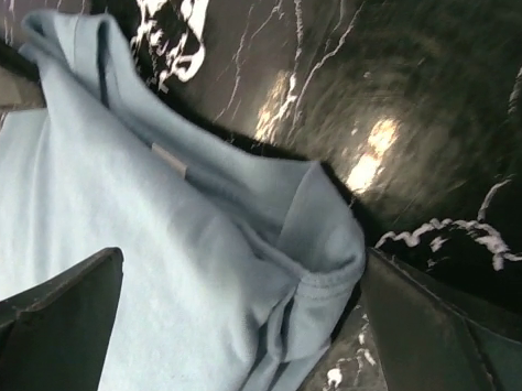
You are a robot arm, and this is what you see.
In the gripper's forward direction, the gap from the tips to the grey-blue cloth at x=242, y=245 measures seven millimetres.
